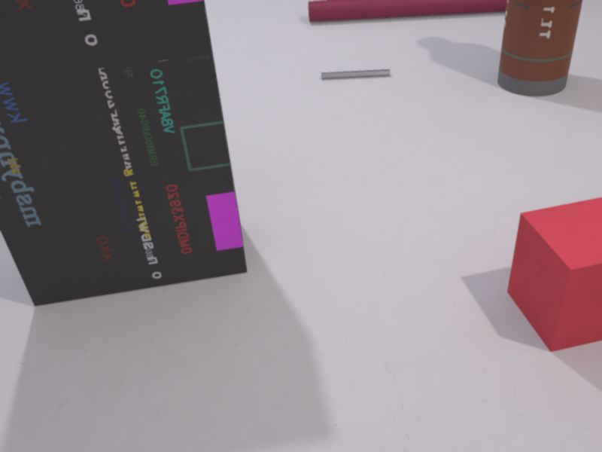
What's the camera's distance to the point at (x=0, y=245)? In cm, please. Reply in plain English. That's 45 cm.
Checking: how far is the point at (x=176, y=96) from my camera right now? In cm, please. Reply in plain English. Estimated at 33 cm.
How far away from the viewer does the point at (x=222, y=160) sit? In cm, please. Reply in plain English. Approximately 36 cm.
